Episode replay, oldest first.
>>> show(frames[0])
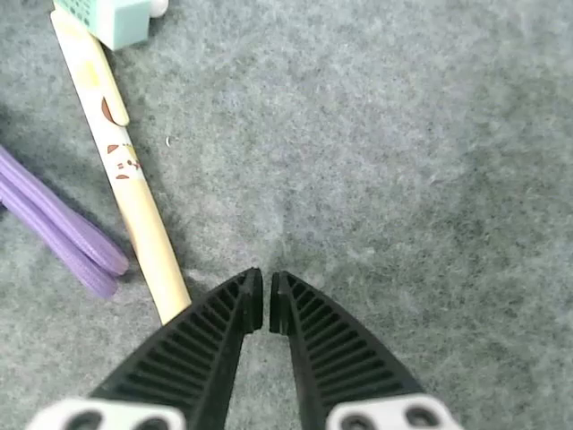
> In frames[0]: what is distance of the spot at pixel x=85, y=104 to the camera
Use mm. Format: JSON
{"result_mm": 138}
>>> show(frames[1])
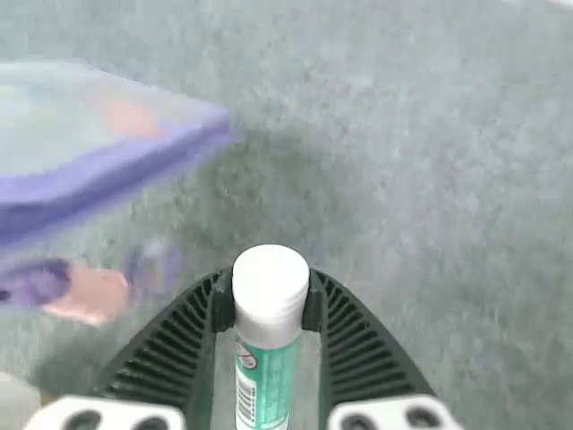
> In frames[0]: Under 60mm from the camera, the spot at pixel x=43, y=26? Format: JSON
{"result": false}
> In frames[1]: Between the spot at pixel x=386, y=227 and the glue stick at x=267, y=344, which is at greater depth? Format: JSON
{"result": "spot at pixel x=386, y=227"}
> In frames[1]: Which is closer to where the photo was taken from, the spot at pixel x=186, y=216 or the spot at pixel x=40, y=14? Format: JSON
{"result": "spot at pixel x=186, y=216"}
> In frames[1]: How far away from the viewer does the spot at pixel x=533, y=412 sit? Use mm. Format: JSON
{"result_mm": 280}
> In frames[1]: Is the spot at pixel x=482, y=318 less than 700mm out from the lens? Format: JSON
{"result": true}
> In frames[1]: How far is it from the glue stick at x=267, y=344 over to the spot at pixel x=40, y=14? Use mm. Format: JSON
{"result_mm": 468}
